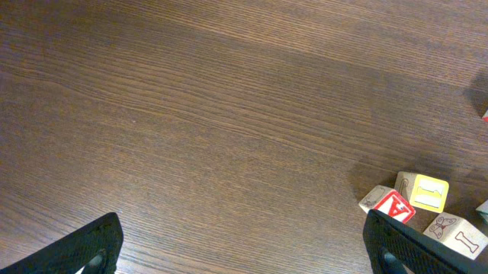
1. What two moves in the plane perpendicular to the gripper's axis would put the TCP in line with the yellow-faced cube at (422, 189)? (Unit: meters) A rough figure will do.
It's 0.17m right and 0.07m down in the gripper's frame.
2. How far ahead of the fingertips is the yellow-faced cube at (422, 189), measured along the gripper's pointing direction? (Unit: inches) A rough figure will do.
Something like 4in.
